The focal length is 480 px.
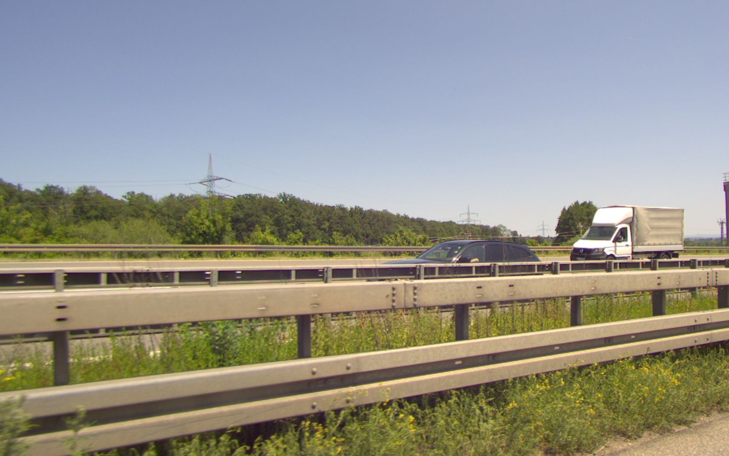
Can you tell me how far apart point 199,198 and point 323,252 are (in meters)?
8.07

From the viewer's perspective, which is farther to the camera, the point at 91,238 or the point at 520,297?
the point at 91,238

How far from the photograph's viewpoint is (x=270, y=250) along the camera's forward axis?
30635mm

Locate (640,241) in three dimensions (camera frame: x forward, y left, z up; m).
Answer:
(24.02, -14.29, -0.69)

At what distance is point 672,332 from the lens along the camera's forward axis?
4.55 m

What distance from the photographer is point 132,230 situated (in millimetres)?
27595

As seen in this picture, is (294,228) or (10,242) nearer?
(10,242)

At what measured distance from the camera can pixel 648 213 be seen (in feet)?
78.8

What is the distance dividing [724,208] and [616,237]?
121 ft

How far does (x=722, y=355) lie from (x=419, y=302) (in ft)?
12.5

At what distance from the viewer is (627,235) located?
929 inches

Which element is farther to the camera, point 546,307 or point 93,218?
point 93,218

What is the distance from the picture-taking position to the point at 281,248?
31.6 m

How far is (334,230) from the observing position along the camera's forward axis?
1356 inches

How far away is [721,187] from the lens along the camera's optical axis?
49851mm

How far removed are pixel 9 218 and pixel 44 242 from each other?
17.1 ft

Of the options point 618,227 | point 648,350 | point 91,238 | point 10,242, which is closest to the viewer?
point 648,350

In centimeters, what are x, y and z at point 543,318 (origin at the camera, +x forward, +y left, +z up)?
(619, -235, -114)

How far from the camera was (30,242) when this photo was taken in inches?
891

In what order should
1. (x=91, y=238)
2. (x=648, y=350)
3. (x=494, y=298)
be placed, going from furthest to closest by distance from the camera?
(x=91, y=238)
(x=648, y=350)
(x=494, y=298)

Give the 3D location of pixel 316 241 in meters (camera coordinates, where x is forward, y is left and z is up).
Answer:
(32.42, 3.09, -0.84)

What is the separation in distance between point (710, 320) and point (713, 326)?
181 mm

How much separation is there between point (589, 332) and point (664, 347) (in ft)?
3.47
